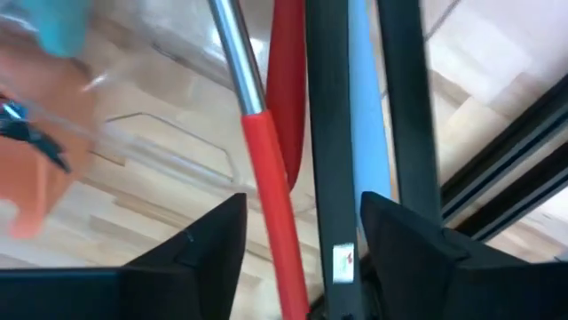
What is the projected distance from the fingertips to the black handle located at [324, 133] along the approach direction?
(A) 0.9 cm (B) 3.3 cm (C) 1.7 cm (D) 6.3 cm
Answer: B
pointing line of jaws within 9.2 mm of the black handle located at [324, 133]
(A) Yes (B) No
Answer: B
